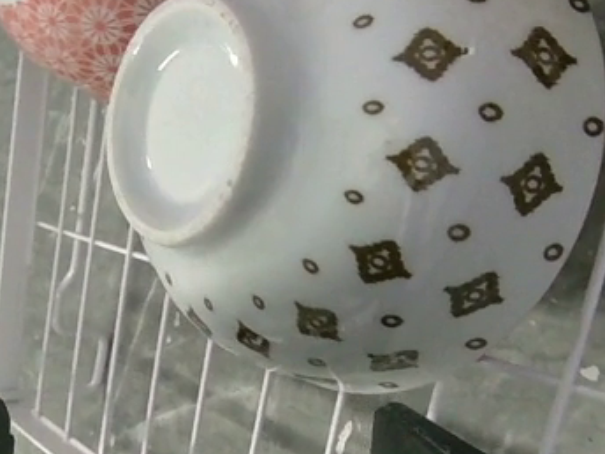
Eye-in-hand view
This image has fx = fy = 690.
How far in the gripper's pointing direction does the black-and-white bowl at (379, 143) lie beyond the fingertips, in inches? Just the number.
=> 0.6
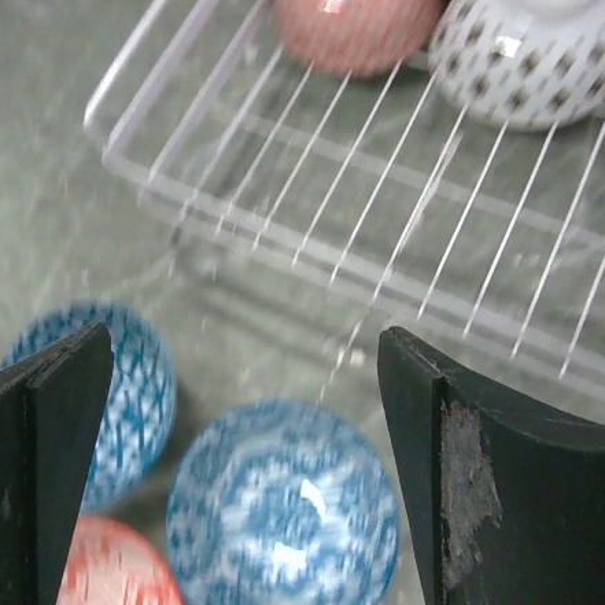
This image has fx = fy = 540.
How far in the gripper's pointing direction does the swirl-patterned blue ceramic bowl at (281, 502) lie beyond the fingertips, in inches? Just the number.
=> 0.5
